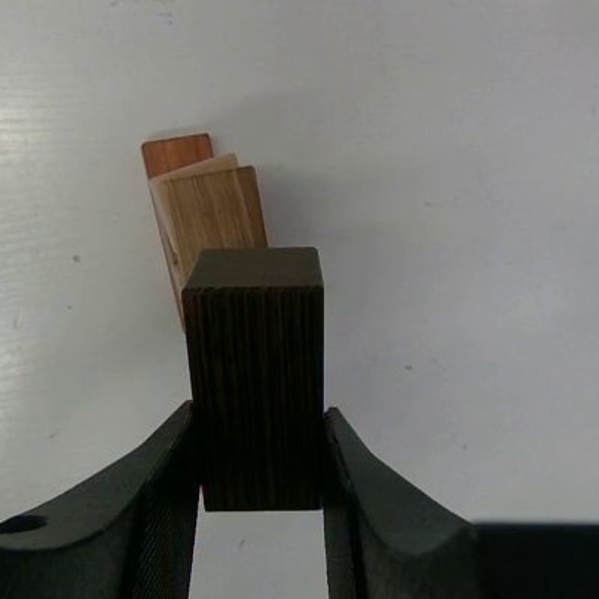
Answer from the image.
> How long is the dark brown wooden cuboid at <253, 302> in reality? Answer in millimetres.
64 mm
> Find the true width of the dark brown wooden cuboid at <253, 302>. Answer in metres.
0.030 m
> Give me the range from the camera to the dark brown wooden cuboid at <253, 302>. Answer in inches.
4.9 in
